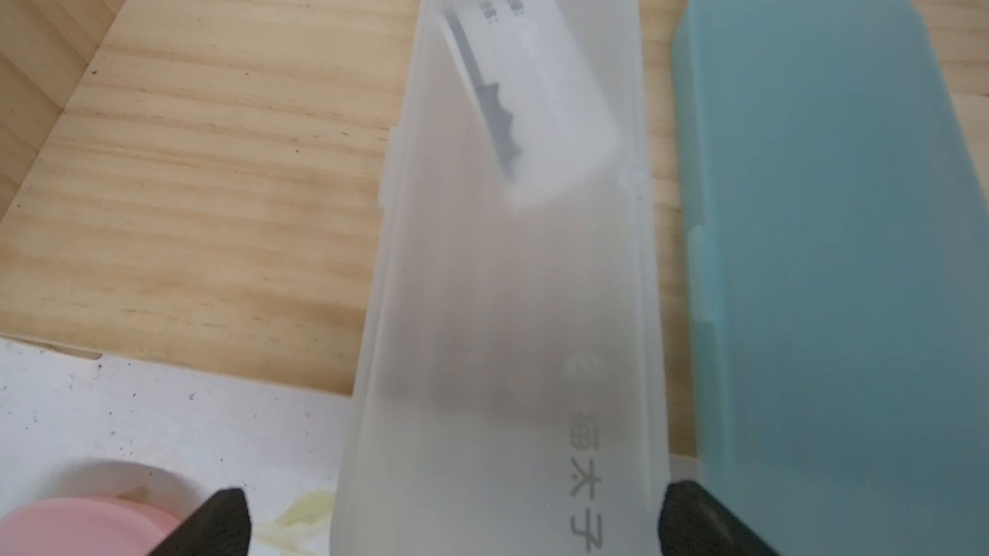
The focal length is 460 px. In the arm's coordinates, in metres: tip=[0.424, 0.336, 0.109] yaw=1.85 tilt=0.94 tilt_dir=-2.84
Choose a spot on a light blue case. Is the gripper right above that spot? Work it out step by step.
Light blue case: at (886, 447)
Where the gripper would land: (452, 508)
Error right in the picture ≈ 0.098 m
Error up in the picture ≈ 0.011 m
Picture right, in the arm's axes = (cos(yaw), sin(yaw)) = (cos(1.85), sin(1.85)) = (-0.276, 0.961)
Picture up, in the arm's axes = (-sin(yaw), cos(yaw)) = (-0.961, -0.276)
Move = error right × picture right + error up × picture up = 0.098 × (-0.276, 0.961) + 0.011 × (-0.961, -0.276) = (-0.038, 0.091) m
New position = tip + move = (0.424, 0.336) + (-0.038, 0.091) = (0.386, 0.427) m
Distance to move = √((-0.038)² + 0.091²) = 0.099 m
Lined up (within 0.02 m)? 0.099 ≥ 0.02, so no
